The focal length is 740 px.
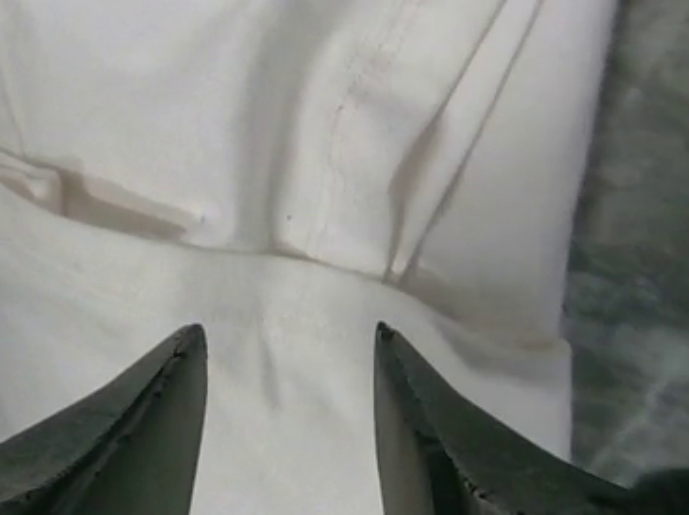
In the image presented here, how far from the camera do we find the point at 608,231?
6.24 inches

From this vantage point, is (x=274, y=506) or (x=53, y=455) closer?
(x=53, y=455)

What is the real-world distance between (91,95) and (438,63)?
100mm

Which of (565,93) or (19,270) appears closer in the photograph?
(565,93)

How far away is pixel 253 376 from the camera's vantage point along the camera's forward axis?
0.196m

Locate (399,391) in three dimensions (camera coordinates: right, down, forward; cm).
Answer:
(0.8, 1.9, 10.8)

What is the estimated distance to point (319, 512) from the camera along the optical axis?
8.05 inches

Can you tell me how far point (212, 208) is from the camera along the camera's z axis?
0.602ft

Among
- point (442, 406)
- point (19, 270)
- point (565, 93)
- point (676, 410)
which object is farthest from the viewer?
point (19, 270)

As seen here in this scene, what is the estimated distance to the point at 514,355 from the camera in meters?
0.167

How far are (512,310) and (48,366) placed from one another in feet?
0.545

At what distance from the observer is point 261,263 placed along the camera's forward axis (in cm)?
18.5

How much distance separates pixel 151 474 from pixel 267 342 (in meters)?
0.090

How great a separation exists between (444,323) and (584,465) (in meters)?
0.050

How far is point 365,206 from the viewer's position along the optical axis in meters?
0.168

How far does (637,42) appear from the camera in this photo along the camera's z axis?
14.4 centimetres

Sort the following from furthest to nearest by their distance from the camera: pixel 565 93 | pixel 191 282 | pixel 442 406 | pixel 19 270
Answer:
pixel 19 270 → pixel 191 282 → pixel 565 93 → pixel 442 406

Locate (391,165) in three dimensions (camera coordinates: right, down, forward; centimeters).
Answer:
(1.0, -2.0, 15.9)

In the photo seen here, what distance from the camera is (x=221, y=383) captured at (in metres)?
0.201

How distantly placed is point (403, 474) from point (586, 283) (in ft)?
0.272

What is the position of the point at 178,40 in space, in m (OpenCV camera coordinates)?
(-0.040, -0.052, 0.177)

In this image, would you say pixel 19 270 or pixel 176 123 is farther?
pixel 19 270

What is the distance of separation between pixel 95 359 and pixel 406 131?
0.439 ft
